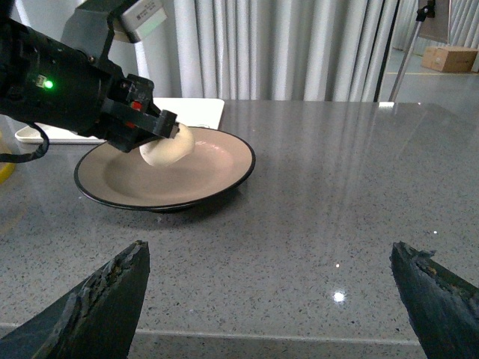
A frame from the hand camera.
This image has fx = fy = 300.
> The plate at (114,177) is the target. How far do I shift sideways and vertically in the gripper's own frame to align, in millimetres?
166 mm left, 110 mm down
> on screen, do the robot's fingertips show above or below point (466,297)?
above
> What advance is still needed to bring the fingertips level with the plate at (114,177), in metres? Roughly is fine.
~0.25 m
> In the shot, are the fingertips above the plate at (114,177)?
no
